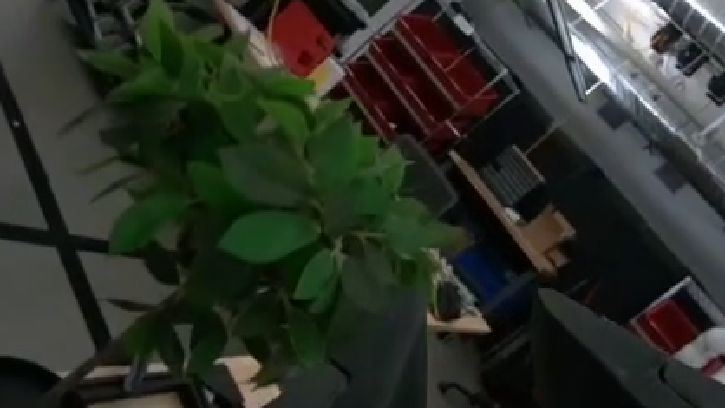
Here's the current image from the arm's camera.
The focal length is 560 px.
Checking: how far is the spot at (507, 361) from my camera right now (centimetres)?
388.9 cm

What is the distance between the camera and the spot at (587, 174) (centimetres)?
458.3 cm

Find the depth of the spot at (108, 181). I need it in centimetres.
260.9 cm

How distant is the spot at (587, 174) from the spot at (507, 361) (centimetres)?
177.4 cm

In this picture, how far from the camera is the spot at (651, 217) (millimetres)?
4217 mm

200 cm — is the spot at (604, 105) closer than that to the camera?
no

